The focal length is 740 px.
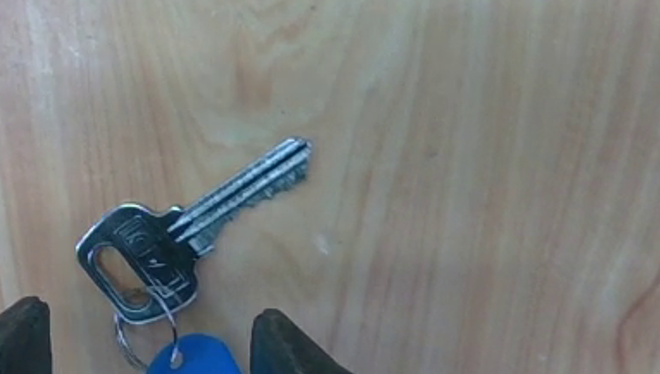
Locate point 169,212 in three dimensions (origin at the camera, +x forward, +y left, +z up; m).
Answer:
(0.146, 0.032, -0.005)

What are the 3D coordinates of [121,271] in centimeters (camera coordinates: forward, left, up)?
(15.1, 4.4, -1.8)

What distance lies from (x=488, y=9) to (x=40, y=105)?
83 millimetres

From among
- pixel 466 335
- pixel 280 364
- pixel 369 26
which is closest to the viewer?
pixel 280 364

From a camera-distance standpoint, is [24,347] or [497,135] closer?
[24,347]

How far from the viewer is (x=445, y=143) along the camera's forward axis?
146 millimetres

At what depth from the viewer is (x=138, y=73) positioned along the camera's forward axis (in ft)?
0.446

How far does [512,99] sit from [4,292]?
0.361 ft

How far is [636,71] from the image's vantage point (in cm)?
14.3

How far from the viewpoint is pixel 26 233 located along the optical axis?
0.147 m

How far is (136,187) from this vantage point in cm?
14.5

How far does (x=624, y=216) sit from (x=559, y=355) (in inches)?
1.29

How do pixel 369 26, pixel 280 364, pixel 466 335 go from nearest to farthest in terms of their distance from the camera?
pixel 280 364, pixel 369 26, pixel 466 335

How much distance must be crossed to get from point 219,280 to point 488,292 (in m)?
0.055

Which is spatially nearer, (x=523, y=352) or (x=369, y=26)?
(x=369, y=26)

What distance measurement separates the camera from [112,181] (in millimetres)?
144

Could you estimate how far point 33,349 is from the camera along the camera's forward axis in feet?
0.407

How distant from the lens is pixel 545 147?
148mm

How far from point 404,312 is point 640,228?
0.154 feet

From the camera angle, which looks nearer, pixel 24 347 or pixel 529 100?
pixel 24 347

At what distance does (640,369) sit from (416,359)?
1.80 inches

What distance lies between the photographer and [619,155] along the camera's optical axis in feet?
0.490

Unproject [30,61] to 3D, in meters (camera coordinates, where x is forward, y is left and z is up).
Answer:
(0.133, 0.056, 0.024)
